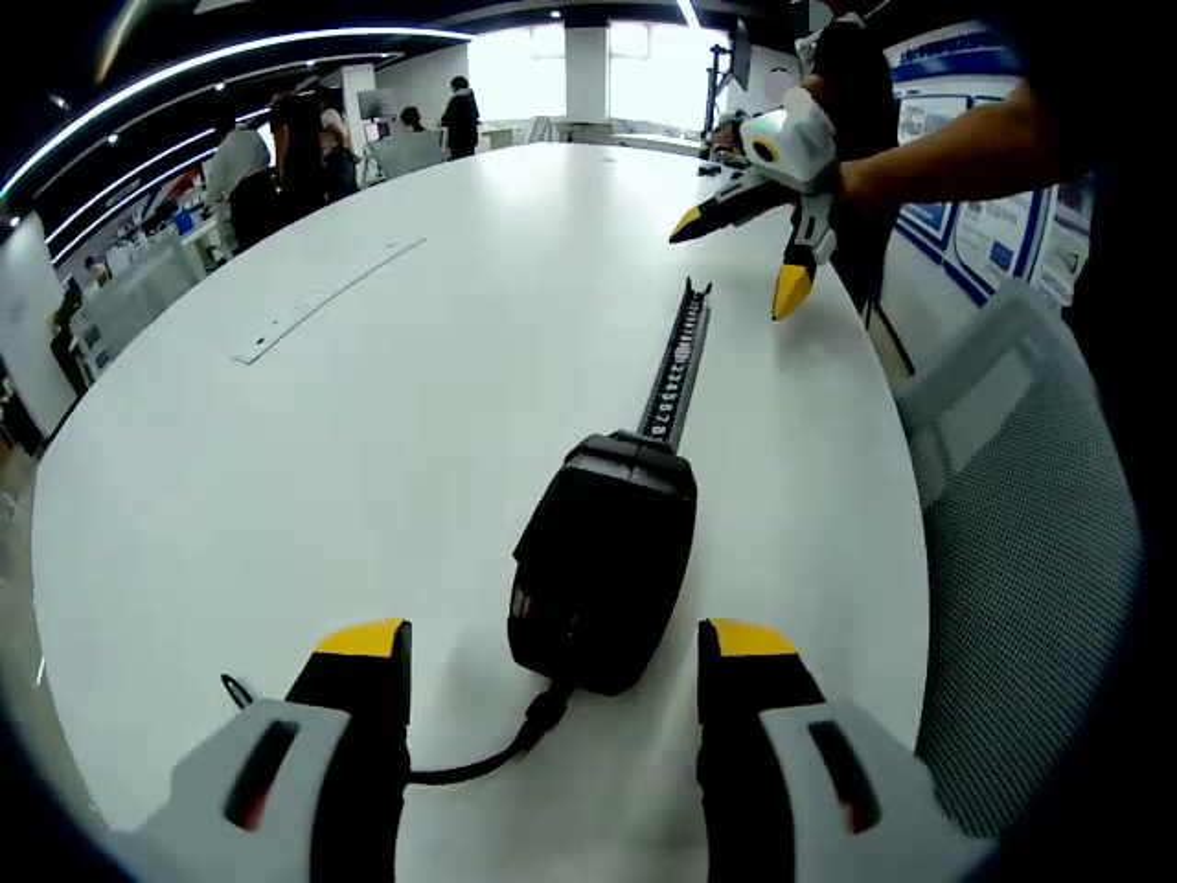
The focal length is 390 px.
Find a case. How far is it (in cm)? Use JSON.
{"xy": [607, 561], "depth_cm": 8.9}
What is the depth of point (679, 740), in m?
0.116
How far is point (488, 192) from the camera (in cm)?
63.7
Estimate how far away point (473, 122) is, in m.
2.916
